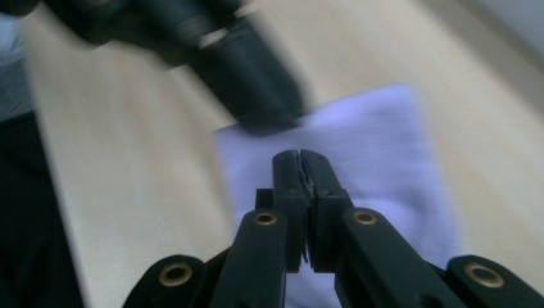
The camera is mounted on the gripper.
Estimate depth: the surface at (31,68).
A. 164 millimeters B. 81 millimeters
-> A
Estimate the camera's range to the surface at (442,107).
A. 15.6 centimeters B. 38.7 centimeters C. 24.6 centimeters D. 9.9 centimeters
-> A
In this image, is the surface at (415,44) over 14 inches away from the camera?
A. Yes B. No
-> B
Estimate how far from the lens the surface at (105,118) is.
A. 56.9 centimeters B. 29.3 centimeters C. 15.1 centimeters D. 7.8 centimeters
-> C
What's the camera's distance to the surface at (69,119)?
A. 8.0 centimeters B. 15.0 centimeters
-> B
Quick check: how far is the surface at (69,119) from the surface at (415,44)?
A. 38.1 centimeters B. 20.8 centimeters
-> B
